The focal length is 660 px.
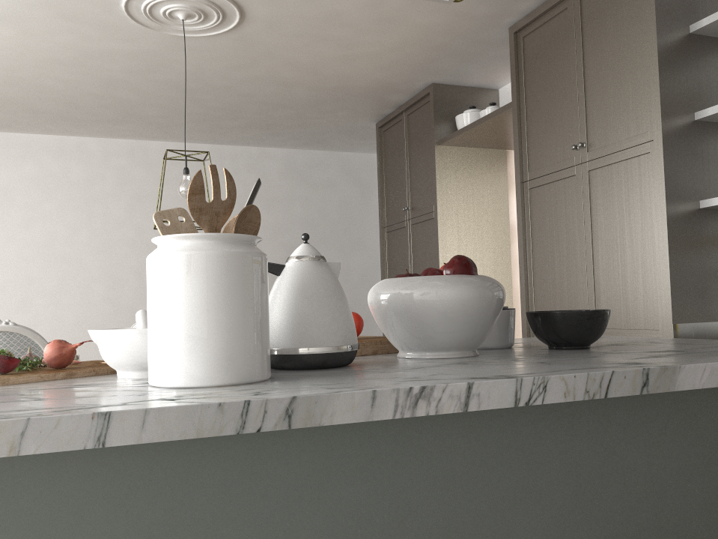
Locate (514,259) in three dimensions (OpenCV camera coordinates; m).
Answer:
(1.14, -0.07, 4.83)

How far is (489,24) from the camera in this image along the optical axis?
3696 millimetres

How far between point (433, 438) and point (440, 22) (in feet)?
10.4

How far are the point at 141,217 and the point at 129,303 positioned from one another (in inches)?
30.0

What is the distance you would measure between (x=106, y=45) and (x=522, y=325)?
2.84 metres

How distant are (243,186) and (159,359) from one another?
5434mm

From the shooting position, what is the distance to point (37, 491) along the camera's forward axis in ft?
2.47

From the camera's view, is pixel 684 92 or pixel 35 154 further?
pixel 35 154

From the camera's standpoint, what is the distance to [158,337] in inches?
35.8

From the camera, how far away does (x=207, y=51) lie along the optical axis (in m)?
3.96

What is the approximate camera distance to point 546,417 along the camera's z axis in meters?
1.00

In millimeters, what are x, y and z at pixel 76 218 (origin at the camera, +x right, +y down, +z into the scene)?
(-2404, -433, 5677)

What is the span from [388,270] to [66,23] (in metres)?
2.93

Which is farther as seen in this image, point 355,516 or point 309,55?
point 309,55

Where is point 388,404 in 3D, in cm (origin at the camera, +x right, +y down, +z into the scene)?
(4, 16, 81)

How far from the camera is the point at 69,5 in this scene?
10.9ft

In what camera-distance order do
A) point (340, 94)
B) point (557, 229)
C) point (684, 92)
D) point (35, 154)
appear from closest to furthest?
point (684, 92) < point (557, 229) < point (340, 94) < point (35, 154)

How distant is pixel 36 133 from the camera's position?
5598mm

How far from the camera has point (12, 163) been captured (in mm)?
5531

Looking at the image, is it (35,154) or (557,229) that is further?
(35,154)

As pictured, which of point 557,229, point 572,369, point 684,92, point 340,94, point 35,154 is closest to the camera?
point 572,369

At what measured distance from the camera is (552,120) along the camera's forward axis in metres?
3.43

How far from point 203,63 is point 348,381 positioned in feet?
12.0
